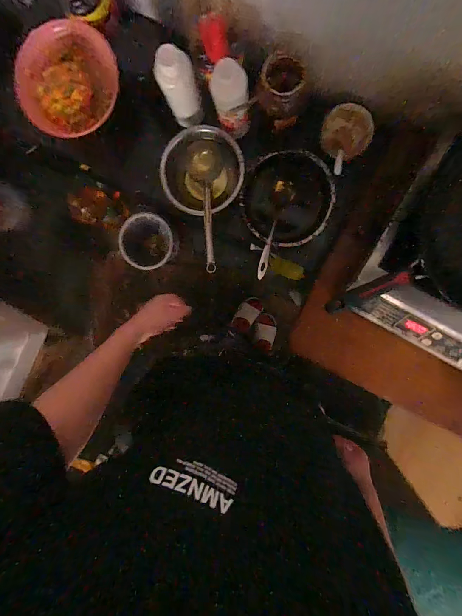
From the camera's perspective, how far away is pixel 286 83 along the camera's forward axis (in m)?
0.635

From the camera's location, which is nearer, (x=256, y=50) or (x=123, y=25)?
(x=256, y=50)

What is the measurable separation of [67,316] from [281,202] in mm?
1027

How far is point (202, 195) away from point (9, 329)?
2.938 feet

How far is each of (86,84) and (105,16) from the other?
150mm

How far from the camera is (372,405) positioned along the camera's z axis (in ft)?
2.458

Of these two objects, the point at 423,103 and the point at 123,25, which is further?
the point at 123,25

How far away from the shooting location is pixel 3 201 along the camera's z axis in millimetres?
1087

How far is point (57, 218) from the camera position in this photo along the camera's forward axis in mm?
1192

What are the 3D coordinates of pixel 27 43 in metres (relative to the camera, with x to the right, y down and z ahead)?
(-0.458, -0.595, 0.658)

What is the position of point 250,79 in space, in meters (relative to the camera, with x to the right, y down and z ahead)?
(0.043, -0.496, 0.631)

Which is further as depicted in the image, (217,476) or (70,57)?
(70,57)

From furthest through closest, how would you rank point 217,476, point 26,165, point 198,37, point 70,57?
point 26,165
point 70,57
point 198,37
point 217,476

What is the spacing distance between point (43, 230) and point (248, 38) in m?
0.981

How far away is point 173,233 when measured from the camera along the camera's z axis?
49.34 inches

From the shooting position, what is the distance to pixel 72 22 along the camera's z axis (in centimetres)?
63.6

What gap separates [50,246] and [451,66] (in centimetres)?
130.8

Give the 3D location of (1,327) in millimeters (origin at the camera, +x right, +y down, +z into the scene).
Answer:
(-838, 72, 1064)

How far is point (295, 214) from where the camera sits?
0.739 m

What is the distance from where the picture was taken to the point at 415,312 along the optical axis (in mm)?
643

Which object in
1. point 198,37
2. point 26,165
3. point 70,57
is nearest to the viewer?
point 198,37

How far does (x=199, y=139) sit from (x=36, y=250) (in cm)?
86.0

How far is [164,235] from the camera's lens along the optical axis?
125.9 centimetres
